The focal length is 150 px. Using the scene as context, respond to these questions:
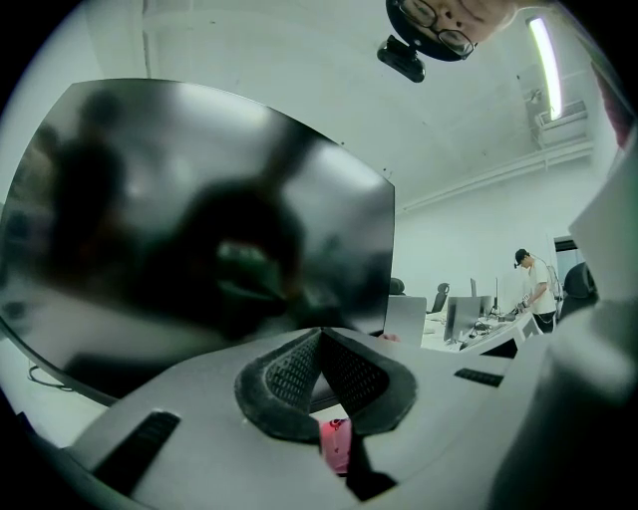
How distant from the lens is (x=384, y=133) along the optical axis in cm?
199.9

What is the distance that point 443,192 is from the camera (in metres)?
2.268

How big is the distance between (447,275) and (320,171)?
3.155 m

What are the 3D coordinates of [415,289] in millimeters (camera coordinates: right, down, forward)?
(1924, 734, 2729)

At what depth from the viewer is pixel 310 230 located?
17.0 centimetres

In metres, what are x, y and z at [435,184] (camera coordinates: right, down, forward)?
(2.594, -1.563, 2.751)

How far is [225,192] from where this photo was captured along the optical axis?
126mm

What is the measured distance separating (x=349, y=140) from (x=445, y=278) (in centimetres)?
302.4

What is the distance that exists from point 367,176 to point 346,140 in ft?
9.185

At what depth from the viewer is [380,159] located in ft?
8.356

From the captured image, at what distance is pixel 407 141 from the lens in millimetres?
2025

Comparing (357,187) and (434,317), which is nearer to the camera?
(357,187)

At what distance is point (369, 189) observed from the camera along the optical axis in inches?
8.63

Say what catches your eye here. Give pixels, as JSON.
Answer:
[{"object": "glass", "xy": [200, 230]}]

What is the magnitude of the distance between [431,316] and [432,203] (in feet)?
8.188

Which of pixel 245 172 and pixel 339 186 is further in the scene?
pixel 339 186

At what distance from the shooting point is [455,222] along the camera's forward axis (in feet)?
7.420

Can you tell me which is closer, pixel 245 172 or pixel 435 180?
pixel 245 172
